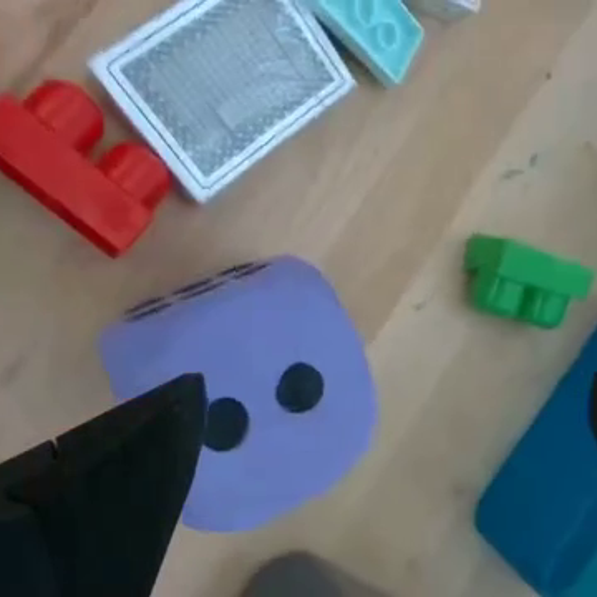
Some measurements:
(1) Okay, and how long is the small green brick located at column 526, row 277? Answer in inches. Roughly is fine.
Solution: About 3 in.
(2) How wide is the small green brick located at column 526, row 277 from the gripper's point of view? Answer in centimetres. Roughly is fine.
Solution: Around 4 cm across.
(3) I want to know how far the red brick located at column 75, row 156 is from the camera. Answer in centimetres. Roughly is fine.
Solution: The camera is 19 cm from the red brick located at column 75, row 156.
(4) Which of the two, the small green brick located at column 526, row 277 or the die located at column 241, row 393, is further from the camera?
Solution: Probably the small green brick.
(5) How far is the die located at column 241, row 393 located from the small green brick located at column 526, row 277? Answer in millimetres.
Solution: Roughly 169 mm.
